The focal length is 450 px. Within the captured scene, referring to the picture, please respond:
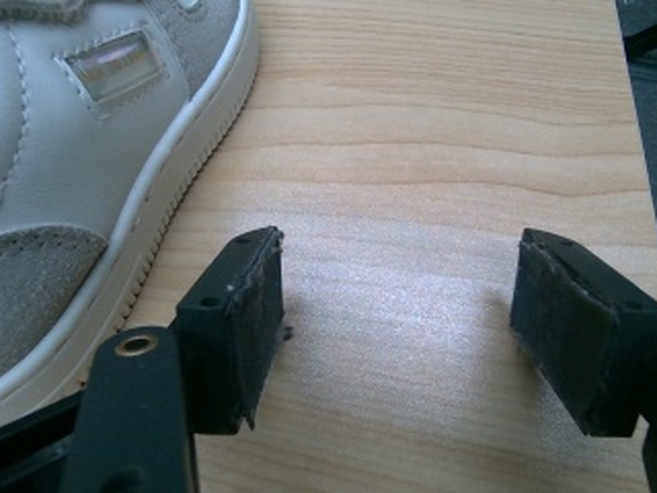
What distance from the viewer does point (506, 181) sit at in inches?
5.00

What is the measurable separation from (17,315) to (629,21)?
4.748 ft

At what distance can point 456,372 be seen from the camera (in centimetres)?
10.3

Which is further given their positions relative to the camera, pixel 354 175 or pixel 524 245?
pixel 354 175

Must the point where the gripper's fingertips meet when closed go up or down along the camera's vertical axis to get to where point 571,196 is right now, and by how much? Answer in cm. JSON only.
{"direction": "up", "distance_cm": 2.1}

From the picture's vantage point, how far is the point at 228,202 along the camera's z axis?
0.13m

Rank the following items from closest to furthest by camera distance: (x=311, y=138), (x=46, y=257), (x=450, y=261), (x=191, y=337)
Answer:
(x=191, y=337), (x=46, y=257), (x=450, y=261), (x=311, y=138)

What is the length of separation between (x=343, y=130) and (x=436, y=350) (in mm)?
73

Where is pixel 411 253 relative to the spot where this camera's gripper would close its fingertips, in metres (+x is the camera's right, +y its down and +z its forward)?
(0.005, -0.005, 0.007)

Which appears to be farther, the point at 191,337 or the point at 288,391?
the point at 288,391

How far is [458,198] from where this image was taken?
0.12 m

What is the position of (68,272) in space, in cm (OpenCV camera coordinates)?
(-5.2, 0.5, 9.4)

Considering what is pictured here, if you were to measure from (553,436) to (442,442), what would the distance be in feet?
0.08

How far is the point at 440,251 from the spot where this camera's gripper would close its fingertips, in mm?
15

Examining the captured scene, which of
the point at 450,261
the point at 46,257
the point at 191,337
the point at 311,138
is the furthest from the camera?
the point at 311,138

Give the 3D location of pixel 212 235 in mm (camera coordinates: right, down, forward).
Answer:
(-31, -3, 123)

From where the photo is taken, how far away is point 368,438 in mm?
98

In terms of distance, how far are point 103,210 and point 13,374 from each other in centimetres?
3.7

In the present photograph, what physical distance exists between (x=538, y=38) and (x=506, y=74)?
2.5 centimetres

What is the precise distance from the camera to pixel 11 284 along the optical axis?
0.278ft

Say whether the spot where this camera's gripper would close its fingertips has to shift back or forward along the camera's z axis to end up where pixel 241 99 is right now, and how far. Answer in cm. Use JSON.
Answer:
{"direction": "forward", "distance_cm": 3.2}

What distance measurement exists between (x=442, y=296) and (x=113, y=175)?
0.271 ft

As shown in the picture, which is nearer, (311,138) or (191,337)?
(191,337)

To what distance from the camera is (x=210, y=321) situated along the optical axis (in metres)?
0.07

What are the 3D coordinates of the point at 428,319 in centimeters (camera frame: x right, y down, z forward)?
(2.5, 1.8, 10.9)

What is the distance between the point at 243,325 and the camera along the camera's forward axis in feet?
0.23

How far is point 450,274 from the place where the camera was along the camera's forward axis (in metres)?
0.11
